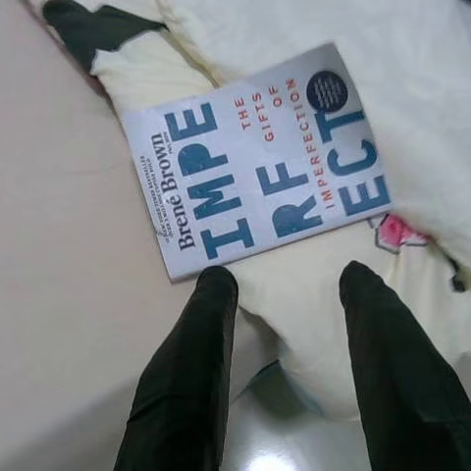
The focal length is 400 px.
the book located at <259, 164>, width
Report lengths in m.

roughly 0.189 metres

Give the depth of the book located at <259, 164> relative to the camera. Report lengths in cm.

The camera is 33.1 centimetres from the book located at <259, 164>.

